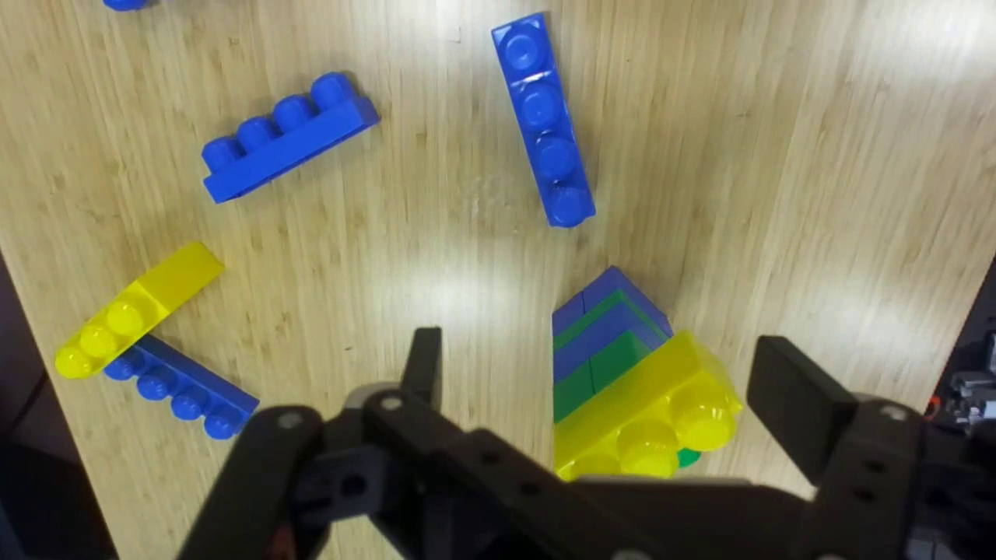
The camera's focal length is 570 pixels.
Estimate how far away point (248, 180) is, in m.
0.39
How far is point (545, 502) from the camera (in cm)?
8.1
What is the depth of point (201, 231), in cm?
44.9
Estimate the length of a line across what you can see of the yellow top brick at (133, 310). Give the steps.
Real size ≈ 3.0 cm
Opposite edges: (120, 293), (149, 329)
Apparent size = √((149 − 120)² + (329 − 293)²) = 46 px
